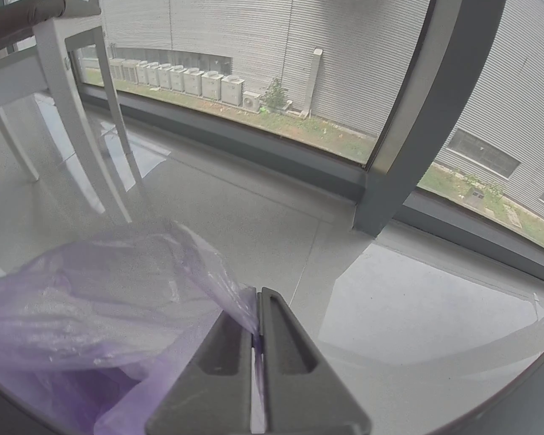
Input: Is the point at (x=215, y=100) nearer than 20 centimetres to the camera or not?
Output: No.
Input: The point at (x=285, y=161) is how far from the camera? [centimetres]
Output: ~55.0 centimetres.
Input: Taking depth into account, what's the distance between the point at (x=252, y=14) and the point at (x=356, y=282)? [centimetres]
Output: ~63.6 centimetres.
